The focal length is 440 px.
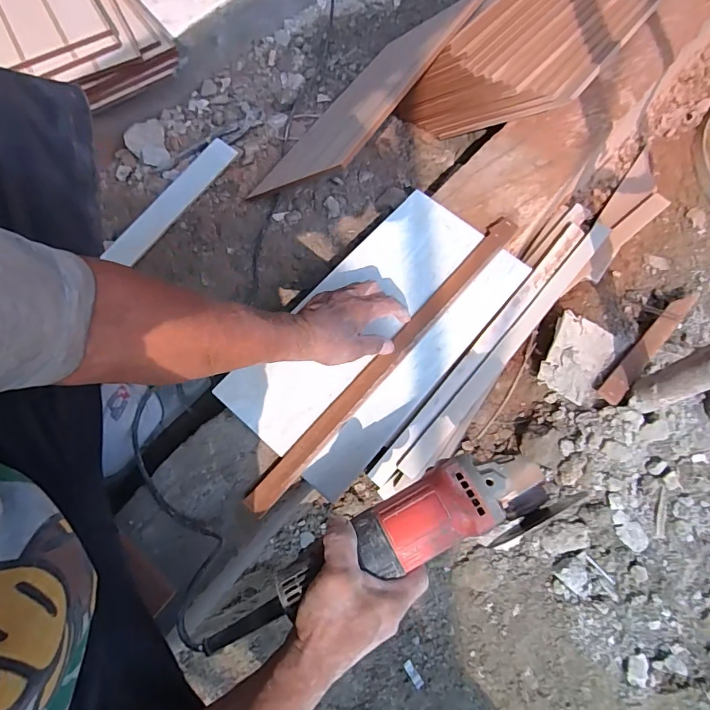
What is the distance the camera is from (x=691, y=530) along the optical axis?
591mm

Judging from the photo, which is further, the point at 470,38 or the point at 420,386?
the point at 470,38

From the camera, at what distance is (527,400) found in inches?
24.61

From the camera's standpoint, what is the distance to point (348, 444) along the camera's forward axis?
50.7 cm

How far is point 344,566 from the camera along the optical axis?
33.0 centimetres

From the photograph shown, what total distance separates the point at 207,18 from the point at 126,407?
27.35 inches

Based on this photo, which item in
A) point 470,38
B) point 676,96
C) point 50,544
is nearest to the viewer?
point 50,544

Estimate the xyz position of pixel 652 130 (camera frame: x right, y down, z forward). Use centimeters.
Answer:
(56.0, -42.2, 81.9)

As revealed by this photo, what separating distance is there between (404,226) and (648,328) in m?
0.389

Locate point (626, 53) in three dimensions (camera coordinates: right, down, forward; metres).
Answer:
(0.449, -0.498, 0.719)

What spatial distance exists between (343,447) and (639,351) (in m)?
0.449

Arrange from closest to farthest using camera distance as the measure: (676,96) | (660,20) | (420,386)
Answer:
(420,386) < (660,20) < (676,96)

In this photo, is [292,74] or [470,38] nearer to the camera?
[470,38]

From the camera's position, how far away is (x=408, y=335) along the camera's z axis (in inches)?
21.45

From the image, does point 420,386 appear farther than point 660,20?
No

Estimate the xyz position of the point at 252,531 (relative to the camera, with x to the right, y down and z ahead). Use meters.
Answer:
(-0.114, 0.197, 0.485)

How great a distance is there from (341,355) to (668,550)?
20.23 inches

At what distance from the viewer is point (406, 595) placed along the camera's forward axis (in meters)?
0.349

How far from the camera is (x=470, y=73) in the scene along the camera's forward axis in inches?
26.14

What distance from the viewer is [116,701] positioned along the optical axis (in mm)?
321

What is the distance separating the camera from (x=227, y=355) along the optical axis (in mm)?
373

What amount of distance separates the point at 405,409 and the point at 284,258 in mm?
343

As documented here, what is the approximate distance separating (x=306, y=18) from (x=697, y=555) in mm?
1169
